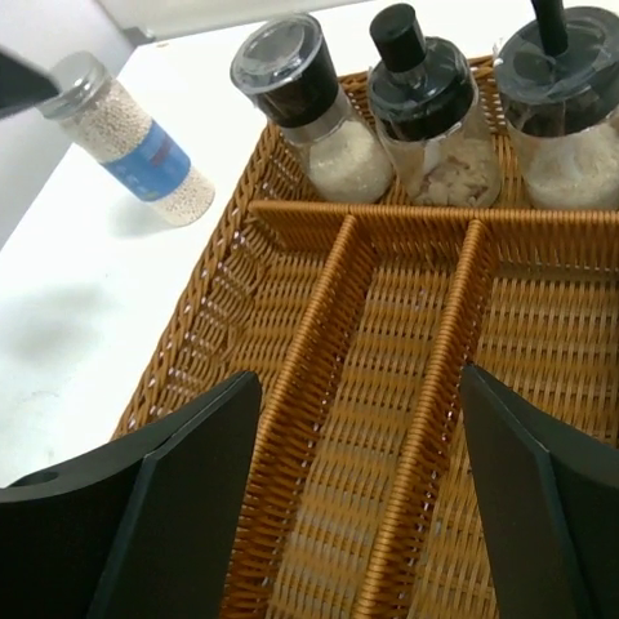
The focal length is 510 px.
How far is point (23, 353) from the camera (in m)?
0.48
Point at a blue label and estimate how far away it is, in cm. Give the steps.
Position in the image: (155, 168)
Edges: (127, 187), (174, 143)
Span in the image = √((174 - 127)² + (187 - 143)²) = 64 px
True span ≈ 5.5 cm
Distance from the camera = focal length × true span / span in the image = 510 × 5.5 / 64 = 43.8 cm
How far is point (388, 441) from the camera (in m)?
0.30
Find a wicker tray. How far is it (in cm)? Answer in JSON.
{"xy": [357, 308], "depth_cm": 34.3}
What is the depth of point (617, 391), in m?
0.27
